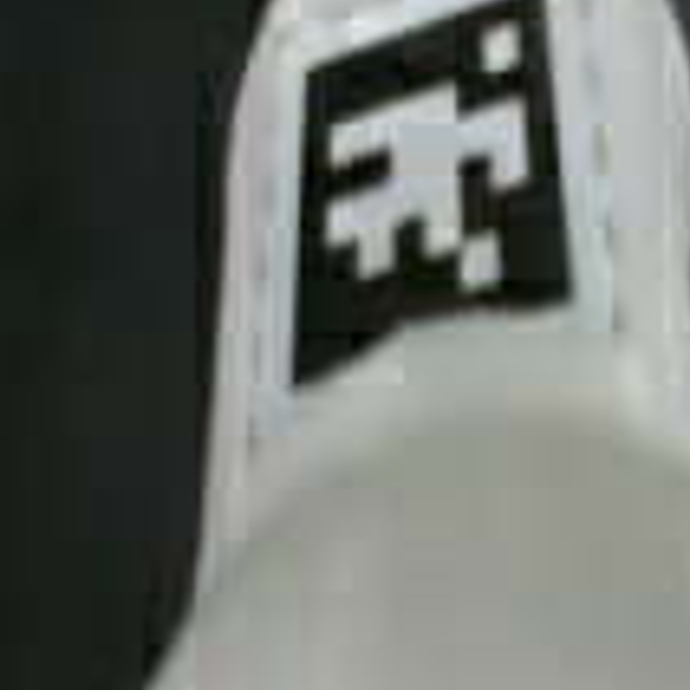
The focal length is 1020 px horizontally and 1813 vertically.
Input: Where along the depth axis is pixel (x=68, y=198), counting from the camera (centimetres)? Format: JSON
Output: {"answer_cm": 20.0}
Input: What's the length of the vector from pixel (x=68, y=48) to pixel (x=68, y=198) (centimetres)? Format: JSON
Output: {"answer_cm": 1.6}
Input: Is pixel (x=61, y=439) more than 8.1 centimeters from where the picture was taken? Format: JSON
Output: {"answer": true}
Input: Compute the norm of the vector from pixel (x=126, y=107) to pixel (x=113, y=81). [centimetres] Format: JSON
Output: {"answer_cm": 0.4}
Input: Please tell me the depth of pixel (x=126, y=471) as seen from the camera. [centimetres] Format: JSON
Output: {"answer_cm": 19.9}
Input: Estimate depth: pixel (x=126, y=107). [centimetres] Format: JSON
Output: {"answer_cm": 20.3}
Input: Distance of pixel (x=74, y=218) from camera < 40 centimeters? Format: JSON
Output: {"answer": true}
